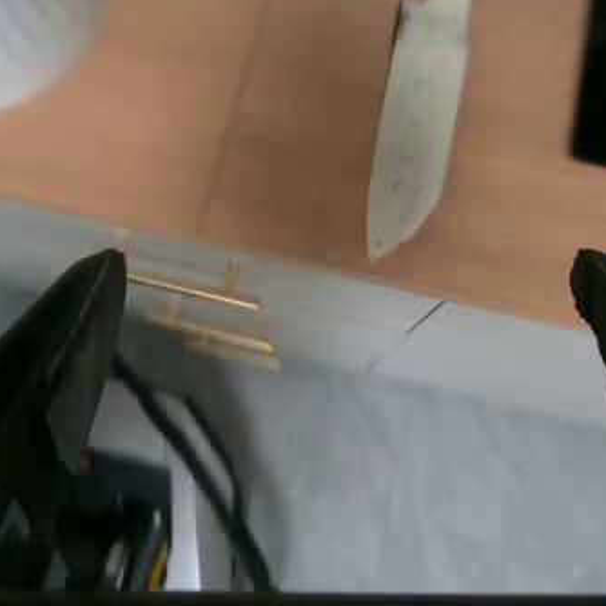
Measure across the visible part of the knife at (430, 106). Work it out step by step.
Actual size ~ 4.3 cm
Edges: (385, 99), (456, 111)
Size in the image = sqrt((456 - 385)**2 + (111 - 99)**2) = 72 px
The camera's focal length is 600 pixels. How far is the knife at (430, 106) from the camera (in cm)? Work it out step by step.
Distance from the camera = focal length * actual size / size in the image = 600 * 4.3 / 72 = 35.8 cm
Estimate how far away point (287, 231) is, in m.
0.348
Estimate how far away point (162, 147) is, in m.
0.355
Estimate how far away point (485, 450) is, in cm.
106.6
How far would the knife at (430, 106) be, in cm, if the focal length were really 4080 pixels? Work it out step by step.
Distance from the camera = focal length * actual size / size in the image = 4080 * 4.3 / 72 = 243.7 cm
